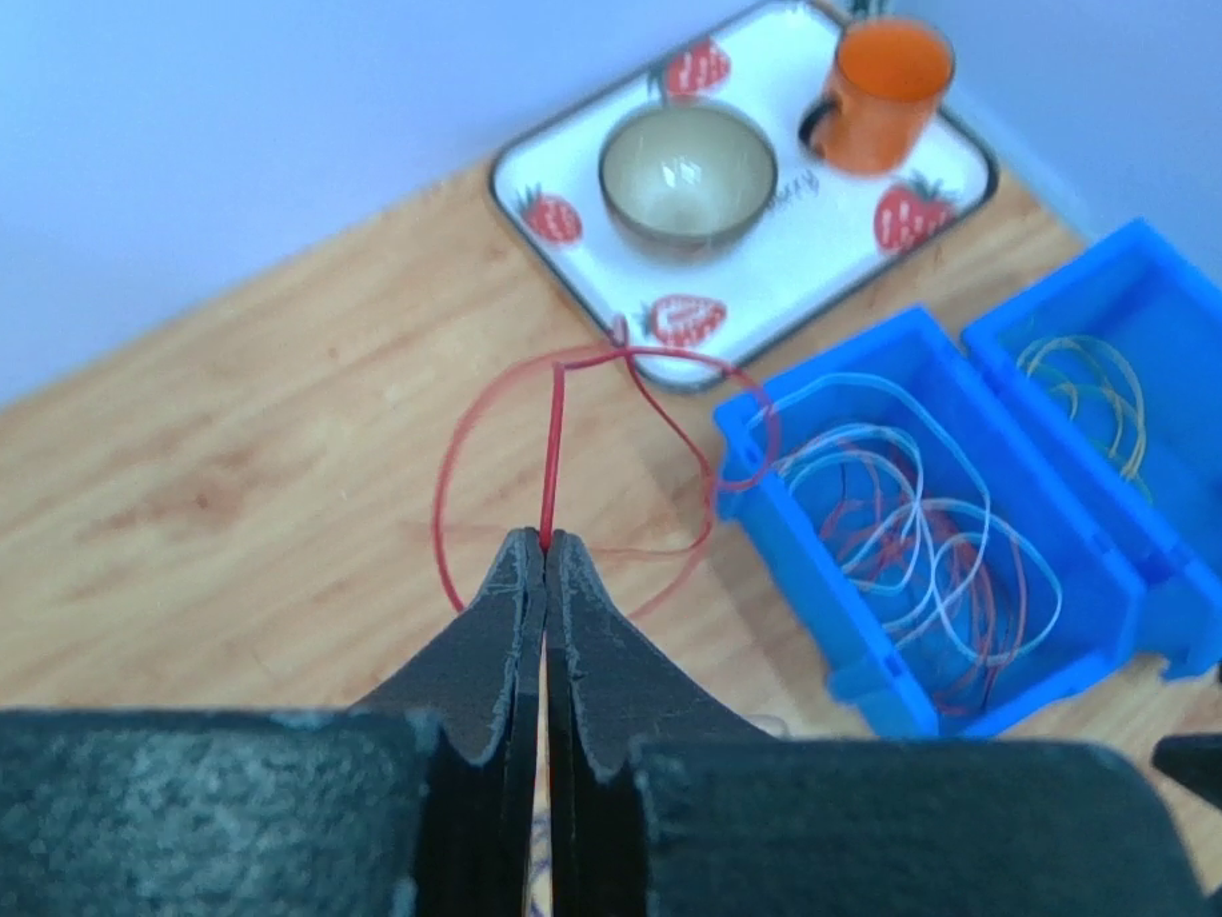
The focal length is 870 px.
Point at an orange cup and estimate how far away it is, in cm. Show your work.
Position in the image: (891, 74)
Opposite edges: (832, 71), (927, 121)
Size in pixels = sqrt((927 - 832)^2 + (121 - 71)^2) = 107 px
Physical size: about 8.2 cm
Depth = focal length * physical size / size in pixels = 870 * 8.2 / 107 = 66.7 cm
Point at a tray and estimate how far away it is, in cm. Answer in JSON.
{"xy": [719, 307], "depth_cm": 65.9}
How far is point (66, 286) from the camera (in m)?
0.588
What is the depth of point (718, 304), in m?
0.660
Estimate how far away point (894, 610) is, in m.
0.567
